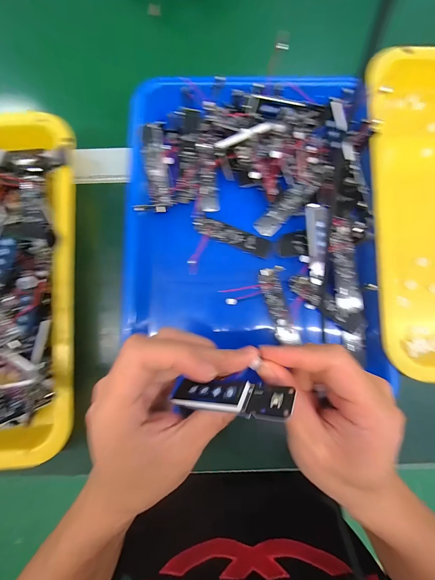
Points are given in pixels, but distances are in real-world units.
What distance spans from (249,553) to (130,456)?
23.2cm

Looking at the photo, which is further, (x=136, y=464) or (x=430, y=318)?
(x=430, y=318)

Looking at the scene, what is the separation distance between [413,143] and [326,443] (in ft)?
1.04

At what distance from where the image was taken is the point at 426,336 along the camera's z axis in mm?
257

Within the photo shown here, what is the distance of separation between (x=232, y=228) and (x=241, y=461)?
0.800ft

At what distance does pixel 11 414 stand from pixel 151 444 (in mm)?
171

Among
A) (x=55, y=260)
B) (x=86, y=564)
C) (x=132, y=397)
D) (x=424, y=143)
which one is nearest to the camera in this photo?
(x=132, y=397)

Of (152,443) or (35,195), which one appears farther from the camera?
(35,195)

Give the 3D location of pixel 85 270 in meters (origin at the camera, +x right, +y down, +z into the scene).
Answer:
(-0.148, -0.022, 0.292)

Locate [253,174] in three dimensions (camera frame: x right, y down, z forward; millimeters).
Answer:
(35, -112, 253)

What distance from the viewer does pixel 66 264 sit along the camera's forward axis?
240 mm

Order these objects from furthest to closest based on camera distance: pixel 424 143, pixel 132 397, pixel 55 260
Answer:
1. pixel 424 143
2. pixel 55 260
3. pixel 132 397

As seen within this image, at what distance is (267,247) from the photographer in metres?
0.26

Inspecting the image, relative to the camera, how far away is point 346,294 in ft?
0.82

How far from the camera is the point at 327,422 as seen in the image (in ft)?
0.51

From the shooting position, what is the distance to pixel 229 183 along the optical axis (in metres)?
0.27

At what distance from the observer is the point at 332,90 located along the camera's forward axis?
24.9 centimetres

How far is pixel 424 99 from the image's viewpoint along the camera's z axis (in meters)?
0.29

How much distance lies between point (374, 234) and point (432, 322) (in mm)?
108

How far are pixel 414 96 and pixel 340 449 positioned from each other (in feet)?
1.20

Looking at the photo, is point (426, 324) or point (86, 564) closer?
point (86, 564)

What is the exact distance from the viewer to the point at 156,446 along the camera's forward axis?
140mm

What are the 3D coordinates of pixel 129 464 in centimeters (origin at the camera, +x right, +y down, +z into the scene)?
(-4.6, 9.2, 13.6)
